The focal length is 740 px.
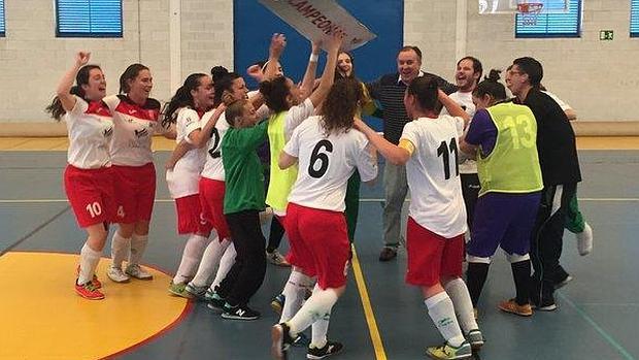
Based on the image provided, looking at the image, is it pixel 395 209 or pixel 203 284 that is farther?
pixel 395 209

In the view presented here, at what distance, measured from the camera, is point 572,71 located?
54.0 feet

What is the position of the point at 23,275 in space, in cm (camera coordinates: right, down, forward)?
(-251, 81, 625)

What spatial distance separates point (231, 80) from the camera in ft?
18.1

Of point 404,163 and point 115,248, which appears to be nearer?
point 404,163

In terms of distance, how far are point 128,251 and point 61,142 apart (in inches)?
383

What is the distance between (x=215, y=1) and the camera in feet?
53.4

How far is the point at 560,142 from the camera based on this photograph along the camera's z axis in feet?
17.4

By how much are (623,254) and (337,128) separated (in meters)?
3.98

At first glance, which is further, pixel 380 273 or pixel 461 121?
pixel 380 273

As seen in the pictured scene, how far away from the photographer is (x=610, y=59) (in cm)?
1644

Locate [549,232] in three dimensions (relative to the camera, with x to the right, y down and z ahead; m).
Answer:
(1.70, 0.39, 5.46)

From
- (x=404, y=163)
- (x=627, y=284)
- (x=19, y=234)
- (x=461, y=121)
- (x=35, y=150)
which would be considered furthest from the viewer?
(x=35, y=150)

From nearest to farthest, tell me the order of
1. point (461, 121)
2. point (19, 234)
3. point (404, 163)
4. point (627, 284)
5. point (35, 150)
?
point (404, 163) < point (461, 121) < point (627, 284) < point (19, 234) < point (35, 150)

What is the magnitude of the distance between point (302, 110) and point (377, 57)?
472 inches

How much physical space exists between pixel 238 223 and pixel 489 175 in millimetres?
1777

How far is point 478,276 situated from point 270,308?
61.5 inches

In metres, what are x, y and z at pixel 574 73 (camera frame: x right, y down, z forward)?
(5.69, -2.37, 16.47)

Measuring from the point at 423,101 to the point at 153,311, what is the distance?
8.29ft

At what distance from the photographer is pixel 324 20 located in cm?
499

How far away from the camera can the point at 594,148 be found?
14.6 m

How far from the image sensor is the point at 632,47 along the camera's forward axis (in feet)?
53.7

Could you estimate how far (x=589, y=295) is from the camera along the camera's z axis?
5824 millimetres
